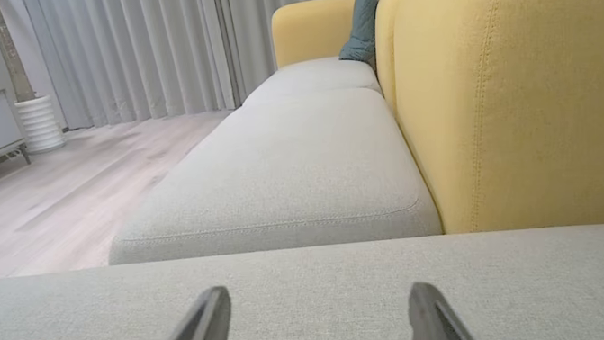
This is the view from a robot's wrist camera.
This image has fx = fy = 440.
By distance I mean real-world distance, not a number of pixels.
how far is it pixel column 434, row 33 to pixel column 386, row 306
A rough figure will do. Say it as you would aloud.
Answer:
five hundred fifty-two millimetres
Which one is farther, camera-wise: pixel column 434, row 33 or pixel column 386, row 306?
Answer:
pixel column 434, row 33
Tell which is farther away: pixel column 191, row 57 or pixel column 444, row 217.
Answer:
pixel column 191, row 57
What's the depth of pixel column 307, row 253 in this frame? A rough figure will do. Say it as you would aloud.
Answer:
five hundred nine millimetres
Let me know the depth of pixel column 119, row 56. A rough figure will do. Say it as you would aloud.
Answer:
three thousand nine hundred eighty-six millimetres
